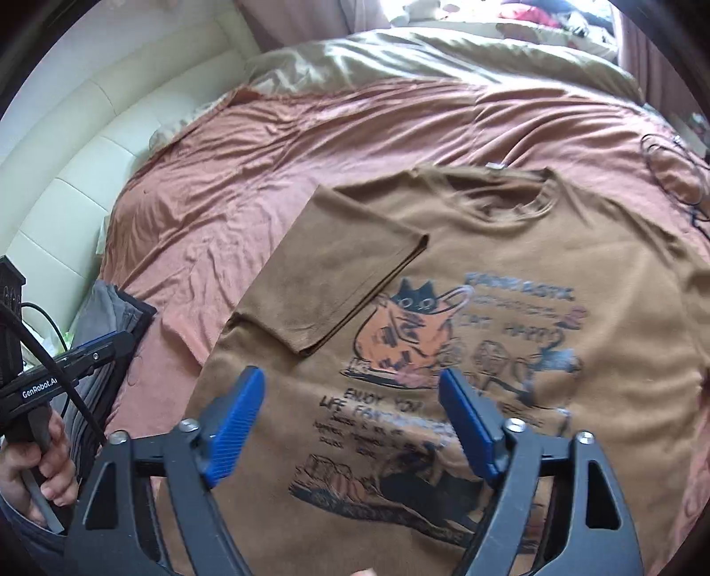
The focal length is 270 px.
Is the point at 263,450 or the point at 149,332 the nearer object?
the point at 263,450

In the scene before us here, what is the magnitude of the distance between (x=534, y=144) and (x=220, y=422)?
537 mm

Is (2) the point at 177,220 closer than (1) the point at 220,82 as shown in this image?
Yes

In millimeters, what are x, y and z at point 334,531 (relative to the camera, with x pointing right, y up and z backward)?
(-13, -167, -144)

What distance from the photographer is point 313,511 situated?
158 millimetres

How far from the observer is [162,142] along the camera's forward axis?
60.0cm

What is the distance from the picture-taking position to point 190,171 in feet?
1.804

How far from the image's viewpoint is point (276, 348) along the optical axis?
24.8cm

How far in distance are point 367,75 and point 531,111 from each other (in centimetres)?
47.8

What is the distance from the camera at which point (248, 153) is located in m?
0.578

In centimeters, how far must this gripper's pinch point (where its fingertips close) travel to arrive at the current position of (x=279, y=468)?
13.1

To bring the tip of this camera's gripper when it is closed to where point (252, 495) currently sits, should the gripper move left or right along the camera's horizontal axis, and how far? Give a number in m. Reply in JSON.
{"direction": "left", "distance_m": 0.083}

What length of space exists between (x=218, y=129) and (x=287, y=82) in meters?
0.315

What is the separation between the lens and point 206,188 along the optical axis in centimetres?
51.6

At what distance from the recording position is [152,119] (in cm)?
66.8

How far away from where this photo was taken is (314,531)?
0.481 feet

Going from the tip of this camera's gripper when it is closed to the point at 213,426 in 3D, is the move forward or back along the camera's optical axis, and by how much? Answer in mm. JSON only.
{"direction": "back", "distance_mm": 57}

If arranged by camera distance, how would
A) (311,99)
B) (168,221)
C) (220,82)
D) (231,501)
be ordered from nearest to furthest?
(231,501), (168,221), (311,99), (220,82)

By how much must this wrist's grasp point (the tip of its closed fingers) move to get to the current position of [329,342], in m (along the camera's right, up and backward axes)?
(-0.022, -0.003, -0.110)

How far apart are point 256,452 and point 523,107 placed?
70.4 centimetres

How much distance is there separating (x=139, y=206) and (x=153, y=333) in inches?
13.83

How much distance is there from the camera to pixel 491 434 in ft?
0.219

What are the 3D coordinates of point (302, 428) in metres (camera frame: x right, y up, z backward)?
(-0.040, -0.103, -0.199)

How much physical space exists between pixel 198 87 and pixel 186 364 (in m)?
1.276

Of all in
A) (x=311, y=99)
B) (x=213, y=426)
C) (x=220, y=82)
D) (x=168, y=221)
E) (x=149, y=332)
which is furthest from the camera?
(x=220, y=82)

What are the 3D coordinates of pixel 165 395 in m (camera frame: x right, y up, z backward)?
(-0.229, -0.119, -0.266)

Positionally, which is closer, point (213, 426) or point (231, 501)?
point (213, 426)
